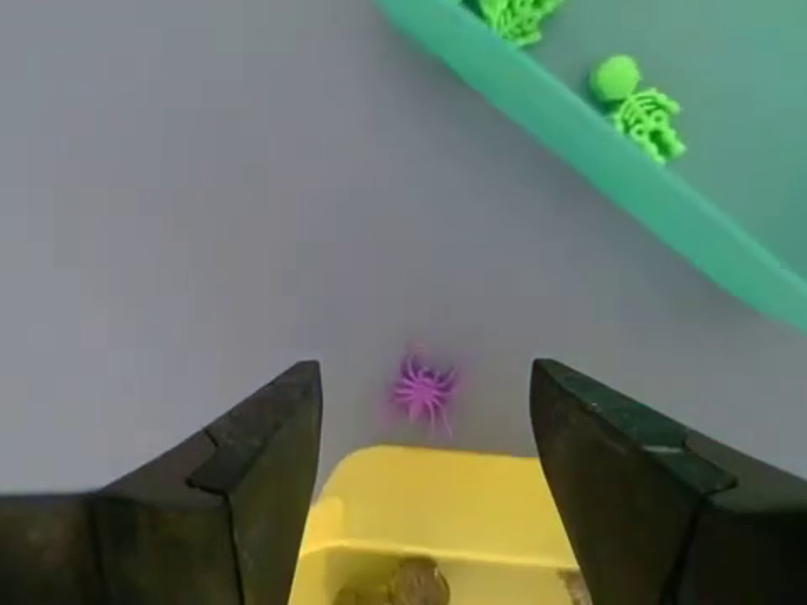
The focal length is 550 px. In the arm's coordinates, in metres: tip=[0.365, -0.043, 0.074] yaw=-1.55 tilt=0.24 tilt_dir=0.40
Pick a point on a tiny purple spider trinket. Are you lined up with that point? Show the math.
Tiny purple spider trinket: pixel (422, 394)
Where the gripper would land: (427, 323)
Error right in the picture: about -0.001 m
Error up in the picture: about -0.025 m
Picture right, in the arm's axes = (cos(yaw), sin(yaw)) = (cos(-1.55), sin(-1.55)) = (0.021, -1.000)
Picture up, in the arm's axes = (-sin(yaw), cos(yaw)) = (1.000, 0.021)
Move = error right * picture right + error up * picture up = -0.001 * (0.021, -1.000) + (-0.025) * (1.000, 0.021) = (-0.025, 0.000) m
Goal = tip + move = (0.365, -0.043) + (-0.025, 0.000) = (0.340, -0.043) m
Distance to move = sqrt((-0.025)^2 + 0.000^2) = 0.025 m
Lined up (within 0.02 m)? 0.025 >= 0.02, so no
